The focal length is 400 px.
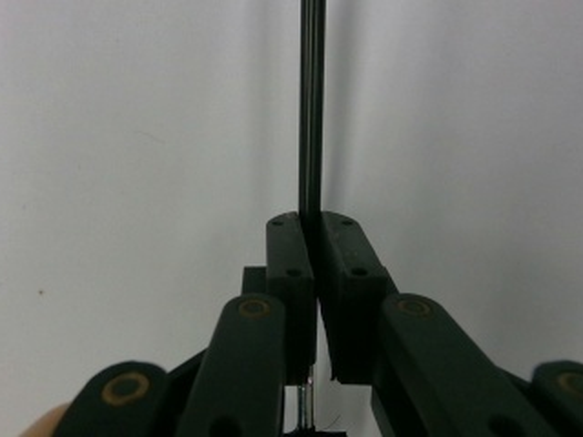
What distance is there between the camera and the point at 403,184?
0.424 feet

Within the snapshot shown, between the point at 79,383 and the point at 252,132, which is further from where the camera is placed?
the point at 79,383

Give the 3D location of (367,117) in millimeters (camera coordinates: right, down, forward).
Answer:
(24, -32, 126)

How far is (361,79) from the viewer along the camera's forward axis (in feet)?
0.408

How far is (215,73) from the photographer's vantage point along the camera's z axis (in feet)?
0.426

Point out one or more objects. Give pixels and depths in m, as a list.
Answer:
- rod (310, 110): 0.092 m

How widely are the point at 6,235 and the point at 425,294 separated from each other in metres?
0.160

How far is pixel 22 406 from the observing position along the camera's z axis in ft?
0.550

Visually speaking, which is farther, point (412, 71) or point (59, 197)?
point (59, 197)

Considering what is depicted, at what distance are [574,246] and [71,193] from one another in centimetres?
17.3

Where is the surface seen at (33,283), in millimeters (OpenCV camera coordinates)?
(-104, 26, 155)

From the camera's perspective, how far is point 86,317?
154 mm

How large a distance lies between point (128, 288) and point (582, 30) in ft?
0.556

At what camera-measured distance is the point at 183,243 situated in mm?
143

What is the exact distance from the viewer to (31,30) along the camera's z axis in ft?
0.441

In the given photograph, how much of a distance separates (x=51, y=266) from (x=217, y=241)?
0.070 m

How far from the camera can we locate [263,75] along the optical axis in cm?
12.8
